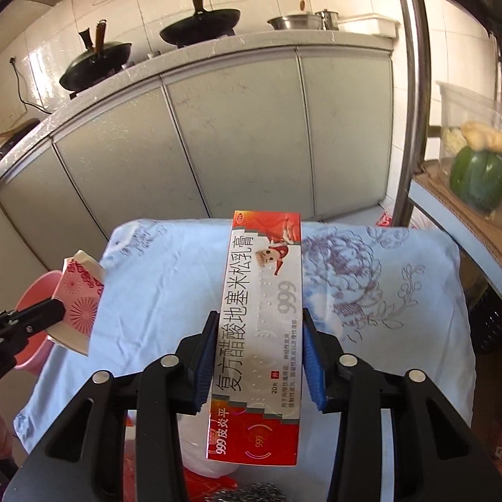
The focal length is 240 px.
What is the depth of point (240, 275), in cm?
11.9
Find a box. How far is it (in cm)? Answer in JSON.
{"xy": [258, 356], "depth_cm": 9.8}
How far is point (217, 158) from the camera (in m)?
0.690
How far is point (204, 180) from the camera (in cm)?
72.7
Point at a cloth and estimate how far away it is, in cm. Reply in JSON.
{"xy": [385, 290], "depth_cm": 22.7}
